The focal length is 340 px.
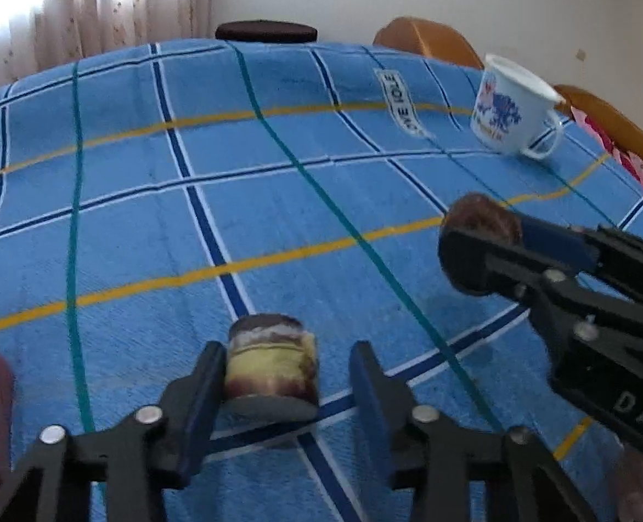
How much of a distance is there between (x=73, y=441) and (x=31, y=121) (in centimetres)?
28.2

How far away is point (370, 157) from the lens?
0.834 feet

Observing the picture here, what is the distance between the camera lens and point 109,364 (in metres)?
0.11

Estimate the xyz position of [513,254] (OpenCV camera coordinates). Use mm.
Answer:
(66, -3, 102)

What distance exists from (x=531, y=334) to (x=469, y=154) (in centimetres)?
20.9

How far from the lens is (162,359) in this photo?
121 mm

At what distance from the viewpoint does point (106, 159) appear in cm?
20.4

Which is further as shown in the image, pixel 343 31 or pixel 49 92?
pixel 343 31

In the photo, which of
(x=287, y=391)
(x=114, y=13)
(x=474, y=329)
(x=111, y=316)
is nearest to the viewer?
(x=287, y=391)

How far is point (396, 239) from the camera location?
19.3 cm

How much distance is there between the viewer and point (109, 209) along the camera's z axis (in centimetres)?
17.2

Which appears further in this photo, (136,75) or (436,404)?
(136,75)

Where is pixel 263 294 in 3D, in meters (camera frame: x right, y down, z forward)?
(-0.026, 0.015, 0.151)

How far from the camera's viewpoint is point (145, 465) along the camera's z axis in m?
0.05

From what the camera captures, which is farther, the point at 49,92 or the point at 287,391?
the point at 49,92

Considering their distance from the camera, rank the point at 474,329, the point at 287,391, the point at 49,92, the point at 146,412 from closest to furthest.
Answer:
1. the point at 146,412
2. the point at 287,391
3. the point at 474,329
4. the point at 49,92

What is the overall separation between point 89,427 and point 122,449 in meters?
0.06

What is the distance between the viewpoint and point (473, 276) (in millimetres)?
119

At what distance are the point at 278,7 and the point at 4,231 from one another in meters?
2.38

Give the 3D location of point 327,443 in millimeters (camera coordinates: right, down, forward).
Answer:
(3, 67, 111)

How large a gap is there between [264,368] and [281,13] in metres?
2.46

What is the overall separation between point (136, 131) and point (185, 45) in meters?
0.10

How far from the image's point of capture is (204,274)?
15.3 cm
